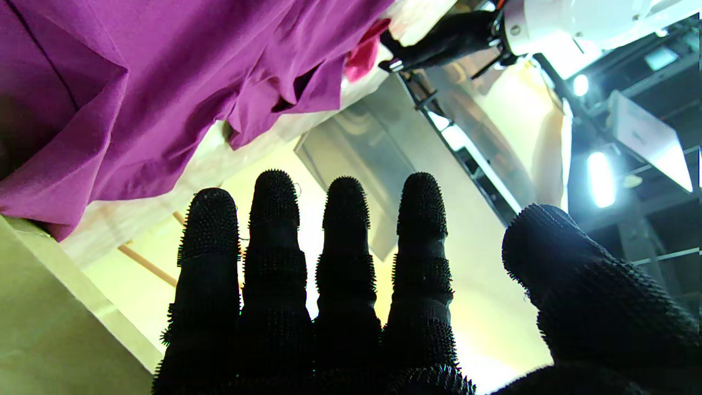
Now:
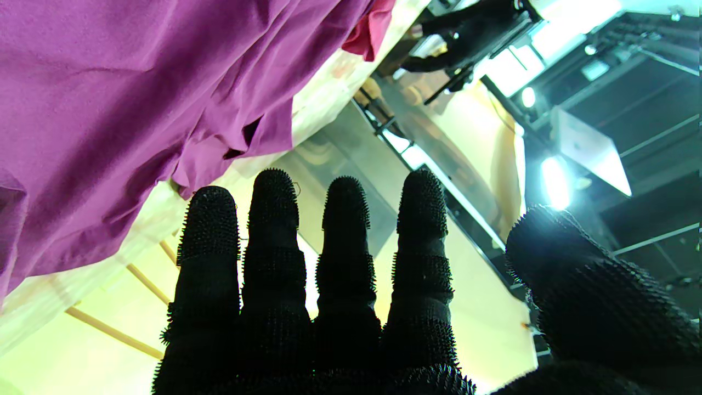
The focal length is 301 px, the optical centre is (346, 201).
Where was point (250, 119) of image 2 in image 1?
[303, 70]
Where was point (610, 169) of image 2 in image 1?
[671, 163]
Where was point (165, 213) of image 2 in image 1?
[213, 163]
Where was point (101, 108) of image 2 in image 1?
[178, 26]
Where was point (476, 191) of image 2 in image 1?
[515, 178]
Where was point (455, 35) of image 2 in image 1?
out of view
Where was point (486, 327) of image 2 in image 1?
[513, 315]
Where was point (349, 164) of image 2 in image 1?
[387, 137]
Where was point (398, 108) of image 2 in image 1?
[439, 85]
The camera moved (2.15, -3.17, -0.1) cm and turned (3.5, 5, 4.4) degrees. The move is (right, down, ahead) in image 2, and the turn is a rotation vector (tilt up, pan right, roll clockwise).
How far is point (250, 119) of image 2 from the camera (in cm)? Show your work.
In image 1: (303, 70)
Lens distortion: small
With the camera's turn undone = (303, 70) rotated by (-3.5, -5, -4.4) degrees = (268, 94)
Disparity in y = 94 - 119 = -25 px
Pixels from centre = 94 - 201 = -107 px
Depth = (focal length × move down - pixels from centre × move ahead) / disparity = (301 × (-3.17) - (-107) × (-0.1)) / (-25) = (-954.17 - 10.7) / (-25) = -964.87 / (-25) = 38.6 cm
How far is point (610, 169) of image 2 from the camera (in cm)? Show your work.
In image 1: (671, 163)
Lens distortion: too large to triangulate
Depth ≈ 106.7 cm
